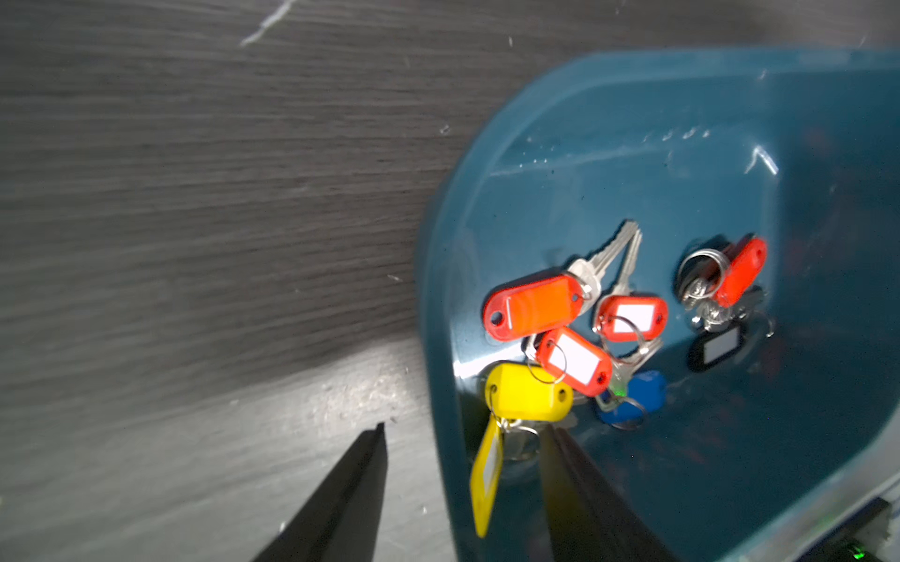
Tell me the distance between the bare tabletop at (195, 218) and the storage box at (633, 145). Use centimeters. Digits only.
17.3
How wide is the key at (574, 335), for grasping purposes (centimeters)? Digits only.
2.1
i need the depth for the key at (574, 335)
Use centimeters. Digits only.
14.5
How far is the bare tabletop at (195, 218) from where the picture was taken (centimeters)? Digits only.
9.6
